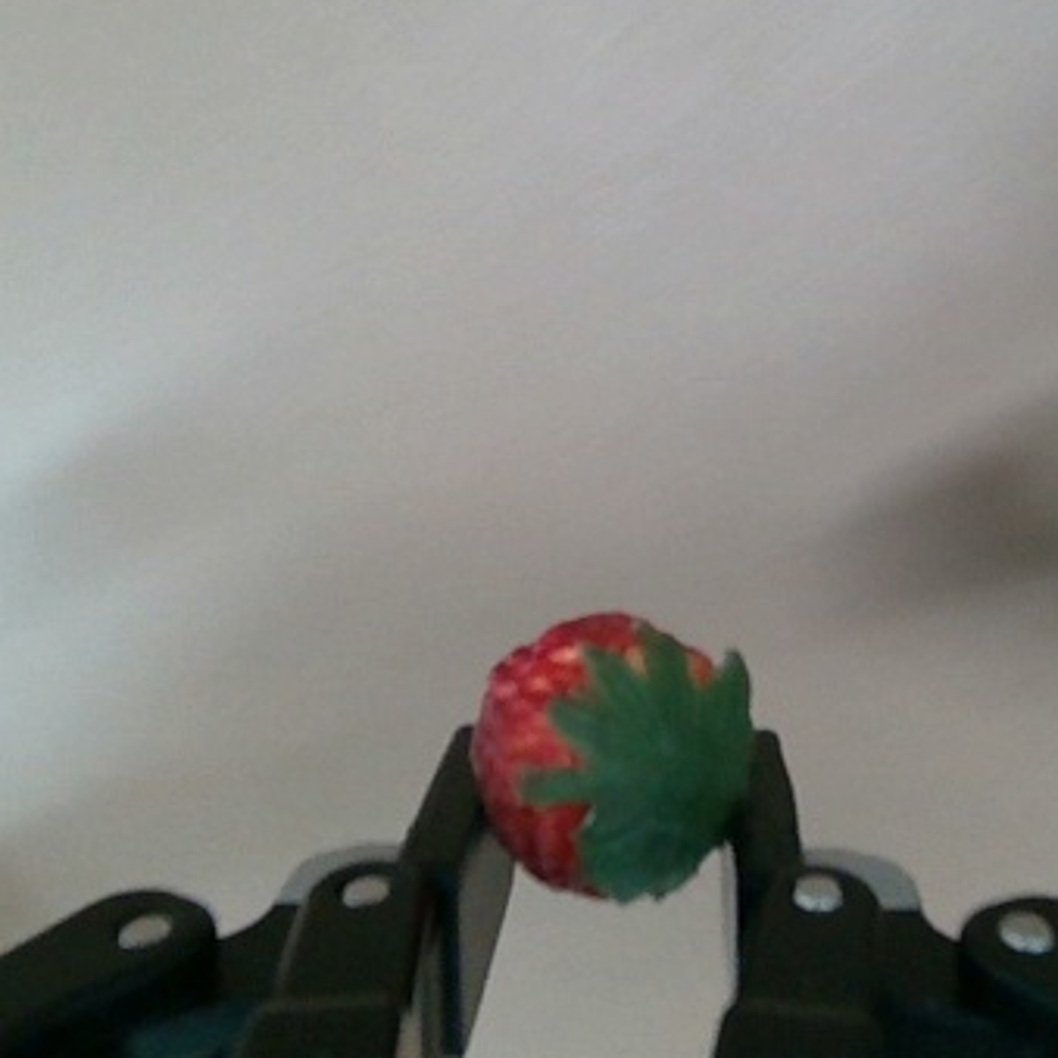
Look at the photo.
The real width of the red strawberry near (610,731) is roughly 0.032 metres.
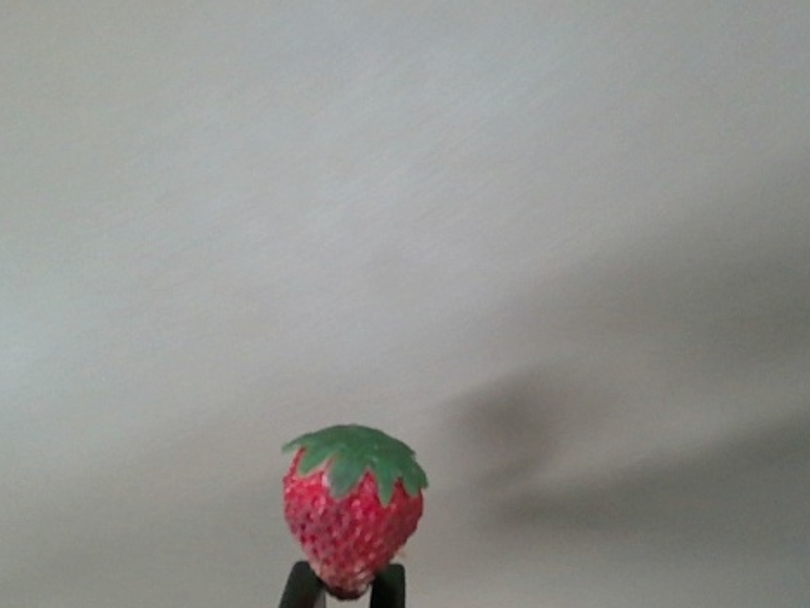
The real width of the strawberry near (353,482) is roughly 0.029 metres.
